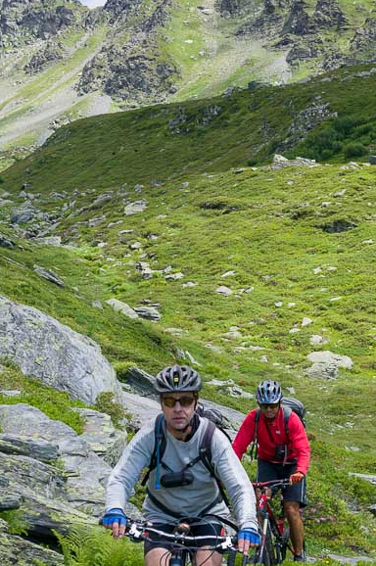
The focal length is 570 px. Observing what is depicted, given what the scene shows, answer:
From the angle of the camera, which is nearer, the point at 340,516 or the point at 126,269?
the point at 340,516

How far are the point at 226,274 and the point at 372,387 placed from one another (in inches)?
842

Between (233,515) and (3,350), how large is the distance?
13.2 metres

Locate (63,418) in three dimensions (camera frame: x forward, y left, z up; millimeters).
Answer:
(13260, 2964, -3224)

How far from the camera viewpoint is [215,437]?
6101 mm

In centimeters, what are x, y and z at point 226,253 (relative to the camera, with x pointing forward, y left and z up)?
(5517, -372, 284)

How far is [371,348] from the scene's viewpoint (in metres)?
36.7

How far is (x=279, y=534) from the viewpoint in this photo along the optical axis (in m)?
10.7

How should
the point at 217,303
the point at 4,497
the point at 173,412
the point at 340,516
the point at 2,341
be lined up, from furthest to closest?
the point at 217,303 > the point at 2,341 > the point at 340,516 > the point at 4,497 > the point at 173,412

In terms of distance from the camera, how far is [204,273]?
51.6 m

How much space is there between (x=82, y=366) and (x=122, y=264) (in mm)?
37946

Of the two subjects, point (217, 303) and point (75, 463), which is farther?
point (217, 303)

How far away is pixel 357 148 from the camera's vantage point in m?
76.2

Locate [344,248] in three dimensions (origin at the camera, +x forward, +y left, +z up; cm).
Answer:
(5166, -1407, 308)

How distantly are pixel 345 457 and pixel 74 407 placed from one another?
34.4 ft

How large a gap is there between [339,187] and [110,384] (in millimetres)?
49720

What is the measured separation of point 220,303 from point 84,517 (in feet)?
122

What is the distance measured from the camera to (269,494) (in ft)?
33.2

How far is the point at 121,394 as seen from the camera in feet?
64.5

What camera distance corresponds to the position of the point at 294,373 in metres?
33.4

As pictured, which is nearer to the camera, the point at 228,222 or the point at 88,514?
the point at 88,514

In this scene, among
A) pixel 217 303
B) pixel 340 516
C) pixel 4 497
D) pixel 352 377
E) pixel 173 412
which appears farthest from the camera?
pixel 217 303

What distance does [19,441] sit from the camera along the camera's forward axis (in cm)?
988
